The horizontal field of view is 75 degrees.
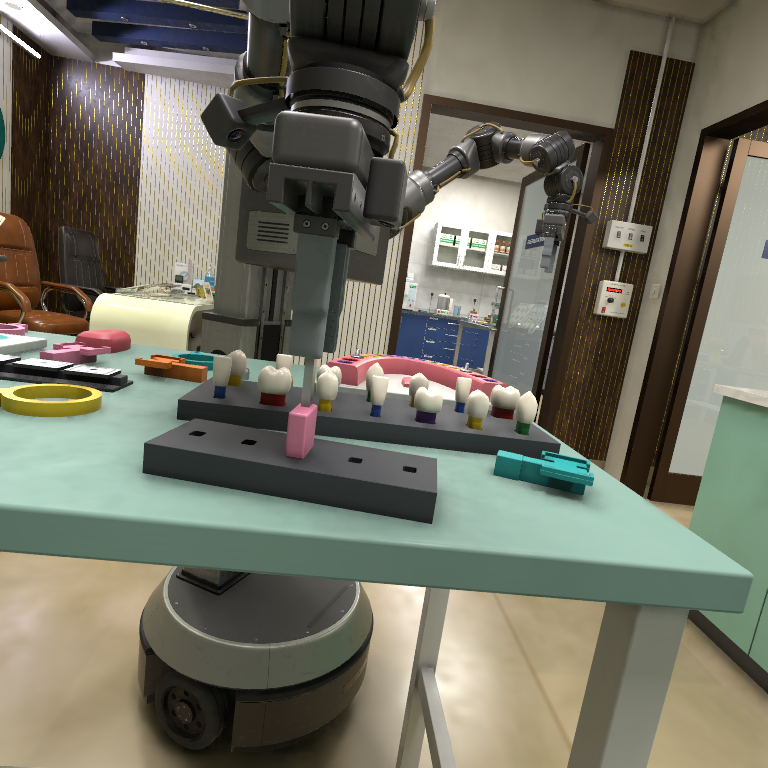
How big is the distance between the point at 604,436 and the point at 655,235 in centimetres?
129.4

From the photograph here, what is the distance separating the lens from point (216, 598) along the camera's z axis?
1.165 m

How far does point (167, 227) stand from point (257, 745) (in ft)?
14.406

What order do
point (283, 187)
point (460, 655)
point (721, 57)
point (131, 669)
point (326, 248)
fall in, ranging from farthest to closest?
point (721, 57)
point (460, 655)
point (131, 669)
point (326, 248)
point (283, 187)

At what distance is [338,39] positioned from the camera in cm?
29.2

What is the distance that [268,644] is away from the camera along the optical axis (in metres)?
1.042

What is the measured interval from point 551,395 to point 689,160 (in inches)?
60.87

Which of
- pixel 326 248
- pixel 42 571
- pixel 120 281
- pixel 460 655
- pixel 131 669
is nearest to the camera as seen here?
pixel 326 248

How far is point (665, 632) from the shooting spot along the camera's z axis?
334 mm

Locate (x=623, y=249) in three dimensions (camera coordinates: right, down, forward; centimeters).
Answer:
(144.3, -81.0, 301.6)

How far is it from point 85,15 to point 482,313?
208.21 inches

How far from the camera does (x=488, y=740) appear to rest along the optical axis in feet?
3.901

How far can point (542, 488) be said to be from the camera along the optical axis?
40.6 centimetres

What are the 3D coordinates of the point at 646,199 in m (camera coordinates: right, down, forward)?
(1.589, -1.117, 3.030)

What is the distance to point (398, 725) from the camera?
1.195 metres

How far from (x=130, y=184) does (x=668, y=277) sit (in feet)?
14.097

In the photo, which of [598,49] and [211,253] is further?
[211,253]

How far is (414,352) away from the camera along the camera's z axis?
6647 mm

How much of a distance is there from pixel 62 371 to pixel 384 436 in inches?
13.45

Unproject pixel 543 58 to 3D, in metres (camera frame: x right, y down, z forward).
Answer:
(0.907, -1.852, 2.848)

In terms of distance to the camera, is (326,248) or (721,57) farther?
(721,57)

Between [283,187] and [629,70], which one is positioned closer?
[283,187]

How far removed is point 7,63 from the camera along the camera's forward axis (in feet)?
12.063
